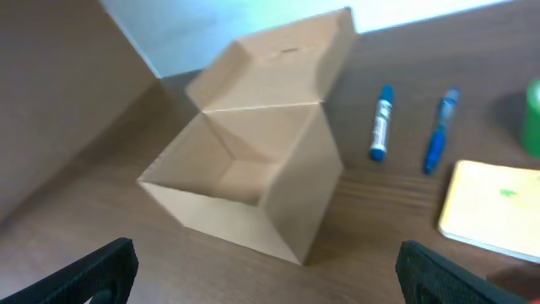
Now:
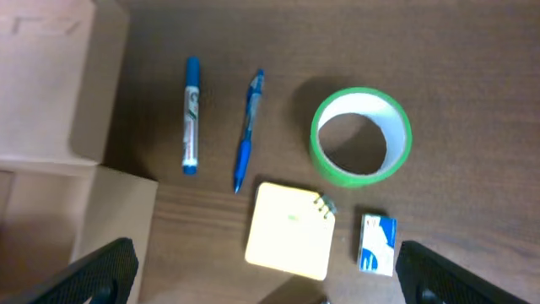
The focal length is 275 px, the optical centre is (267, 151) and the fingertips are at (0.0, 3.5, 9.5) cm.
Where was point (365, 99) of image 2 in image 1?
out of view
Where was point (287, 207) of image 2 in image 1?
[496, 184]
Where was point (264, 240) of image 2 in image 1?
[466, 211]
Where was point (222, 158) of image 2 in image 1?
[410, 152]
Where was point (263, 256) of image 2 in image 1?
[466, 227]
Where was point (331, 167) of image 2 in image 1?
out of view
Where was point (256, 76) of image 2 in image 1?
[450, 90]
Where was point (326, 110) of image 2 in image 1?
out of view
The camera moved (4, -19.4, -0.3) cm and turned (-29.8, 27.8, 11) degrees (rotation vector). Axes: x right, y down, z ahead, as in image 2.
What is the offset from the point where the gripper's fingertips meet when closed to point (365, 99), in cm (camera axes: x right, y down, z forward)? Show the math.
Same point in image 1: out of view, so can't triangulate
Estimated depth ≈ 26.3 cm
Right of the camera = (x - centre x) × depth / focal length = (365 - 267) × 26.3 / 275 = 9.4 cm
Down from the camera = (y - centre y) × depth / focal length = (99 - 151) × 26.3 / 275 = -5.0 cm
Offset = (right, down, depth) - fingertips = (9.4, -5.0, 26.3) - (0.0, 3.5, 9.5) = (9.4, -8.5, 16.8) cm
Between the fingers? no
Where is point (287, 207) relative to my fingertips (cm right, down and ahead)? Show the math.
Same point in image 1: (496, 184)
Lens distortion: small
Corrected for the turn = (496, 184) rotated by (29.8, -27.8, -11) degrees = (325, 14)
Parallax in y = 14 - 207 = -193 px
Pixels from centre = 14 - 151 = -137 px
Depth = (focal length × move down - pixels from centre × move ahead) / parallax = (275 × (-19.4) - (-137) × (-0.3)) / (-193) = (-5335 - 41.1) / (-193) = -5376.1 / (-193) = 27.9 cm
Right of the camera = (x - centre x) × depth / focal length = (287 - 267) × 27.9 / 275 = 2.0 cm
Down from the camera = (y - centre y) × depth / focal length = (207 - 151) × 27.9 / 275 = 5.7 cm
Offset = (right, down, depth) - fingertips = (2.0, 5.7, 27.9) - (0.0, 3.5, 9.5) = (2.0, 2.2, 18.4) cm
Between the fingers? no
